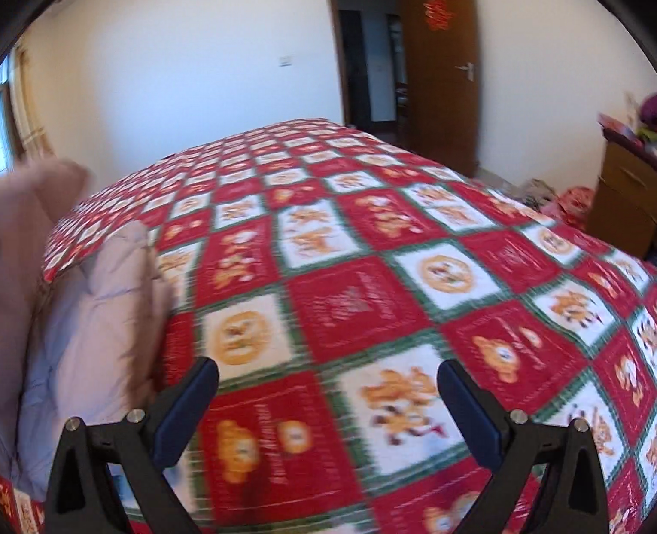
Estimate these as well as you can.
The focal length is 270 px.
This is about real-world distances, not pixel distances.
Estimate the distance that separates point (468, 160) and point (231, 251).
2202 mm.

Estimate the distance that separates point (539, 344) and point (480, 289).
78 mm.

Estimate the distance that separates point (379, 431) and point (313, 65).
2415 mm.

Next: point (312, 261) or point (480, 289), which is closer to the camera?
Point (480, 289).

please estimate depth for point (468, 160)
1857 mm.

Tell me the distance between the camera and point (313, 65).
1739 mm.

